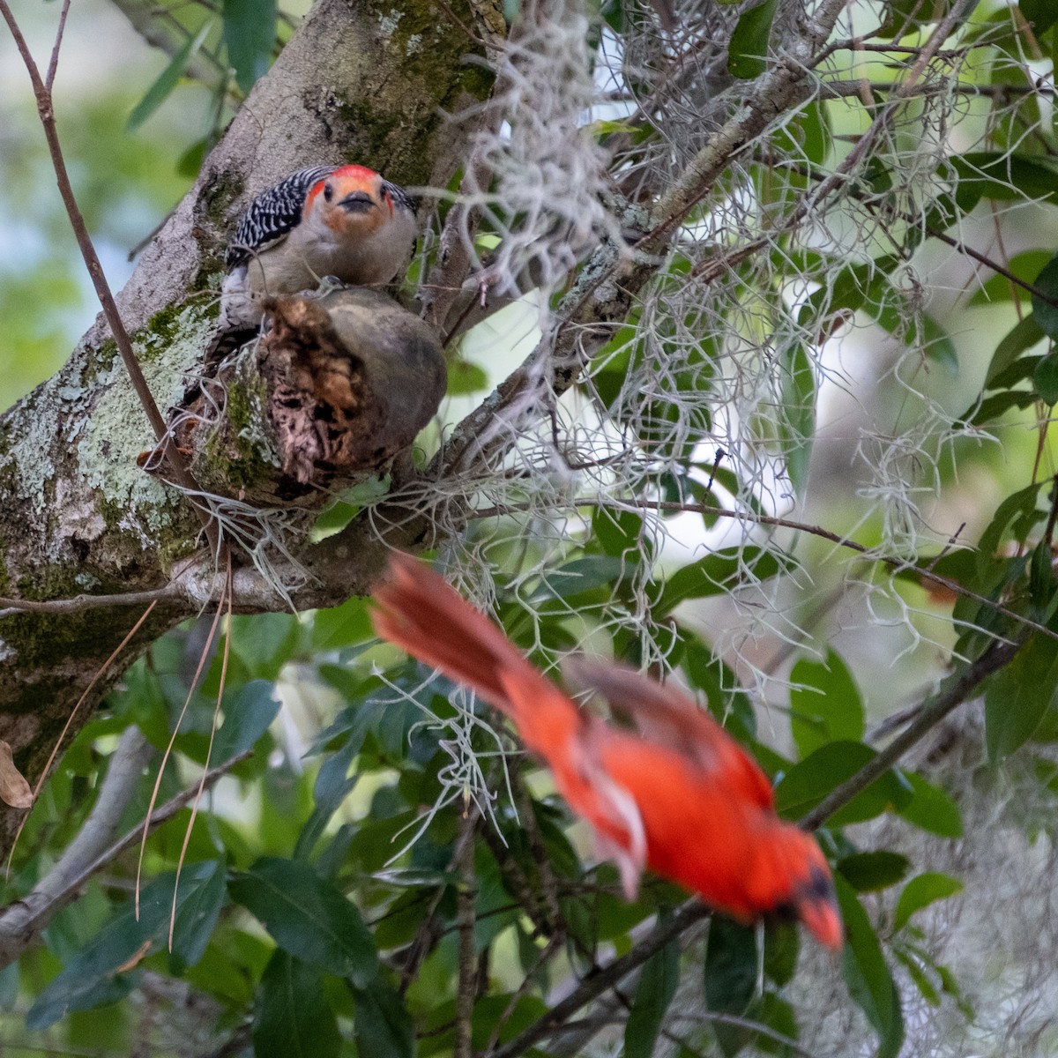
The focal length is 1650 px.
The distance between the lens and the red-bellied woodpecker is 80.0 centimeters.
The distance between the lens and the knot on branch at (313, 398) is 64.3 centimeters.
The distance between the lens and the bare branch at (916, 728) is 86.5 centimeters.
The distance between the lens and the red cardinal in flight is 58.3 centimeters.
